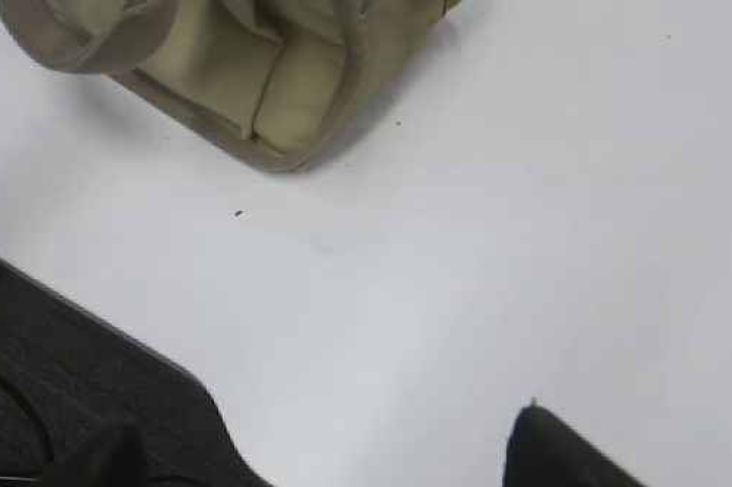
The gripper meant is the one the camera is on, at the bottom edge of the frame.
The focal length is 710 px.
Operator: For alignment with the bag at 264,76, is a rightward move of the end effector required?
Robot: no
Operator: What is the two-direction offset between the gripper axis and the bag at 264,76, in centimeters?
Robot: left by 2.6 and up by 3.9
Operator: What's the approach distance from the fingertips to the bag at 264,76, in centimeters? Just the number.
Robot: 26.0
